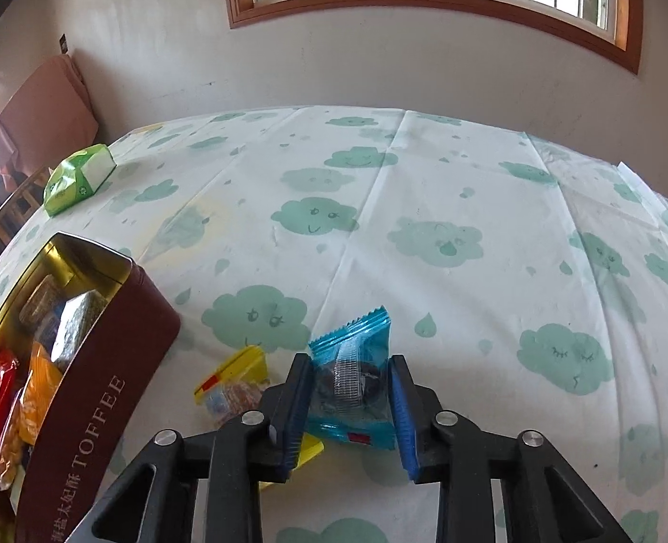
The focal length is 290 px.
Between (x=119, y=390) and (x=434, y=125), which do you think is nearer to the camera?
(x=119, y=390)

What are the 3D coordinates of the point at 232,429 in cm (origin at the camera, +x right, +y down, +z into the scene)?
(-2.8, 4.2, 6.8)

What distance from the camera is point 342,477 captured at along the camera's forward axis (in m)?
0.100

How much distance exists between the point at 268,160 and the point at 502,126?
0.922m

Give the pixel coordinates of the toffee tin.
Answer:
(103,392)

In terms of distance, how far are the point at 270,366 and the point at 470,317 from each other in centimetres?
10.8

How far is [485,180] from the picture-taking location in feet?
0.776

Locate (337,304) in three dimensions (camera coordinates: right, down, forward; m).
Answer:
(0.002, 0.018, 0.161)

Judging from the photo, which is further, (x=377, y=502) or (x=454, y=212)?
(x=454, y=212)

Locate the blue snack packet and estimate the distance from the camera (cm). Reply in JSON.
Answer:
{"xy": [351, 383], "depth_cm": 9.9}

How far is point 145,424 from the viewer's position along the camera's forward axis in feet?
0.387

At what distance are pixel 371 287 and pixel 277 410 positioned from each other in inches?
3.98

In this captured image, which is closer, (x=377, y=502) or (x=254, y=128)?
(x=377, y=502)

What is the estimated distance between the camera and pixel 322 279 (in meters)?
0.174

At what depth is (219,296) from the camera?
0.566ft

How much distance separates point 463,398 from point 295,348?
8.6 centimetres

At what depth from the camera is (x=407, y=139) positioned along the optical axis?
0.984 ft

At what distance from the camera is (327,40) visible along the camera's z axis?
0.823 metres

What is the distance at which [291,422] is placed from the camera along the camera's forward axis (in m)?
0.074

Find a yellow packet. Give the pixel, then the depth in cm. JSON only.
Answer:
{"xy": [232, 387], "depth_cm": 10.9}
